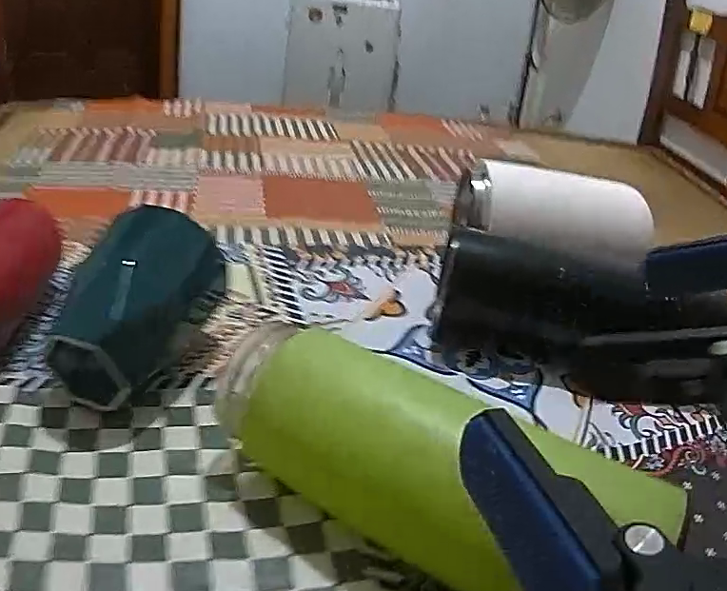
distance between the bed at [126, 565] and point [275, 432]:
0.07 meters
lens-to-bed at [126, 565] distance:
0.18 meters
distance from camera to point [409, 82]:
2.26 meters
